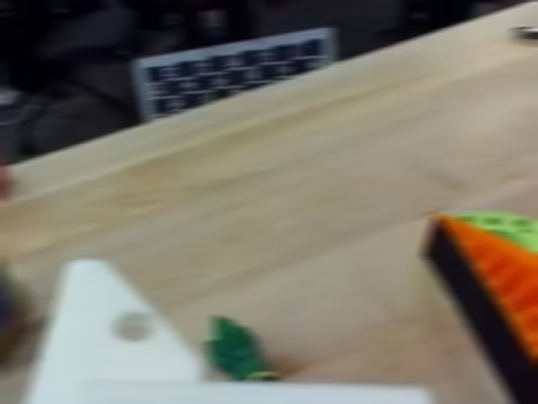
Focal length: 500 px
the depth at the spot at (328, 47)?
1.642 metres
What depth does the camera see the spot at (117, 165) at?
0.576 metres
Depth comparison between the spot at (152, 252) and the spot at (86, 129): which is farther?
the spot at (86, 129)
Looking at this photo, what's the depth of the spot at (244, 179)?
0.532 metres
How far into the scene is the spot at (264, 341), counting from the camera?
0.374 metres
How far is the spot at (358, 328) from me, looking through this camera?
0.379 metres
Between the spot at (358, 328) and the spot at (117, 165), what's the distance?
0.340 metres
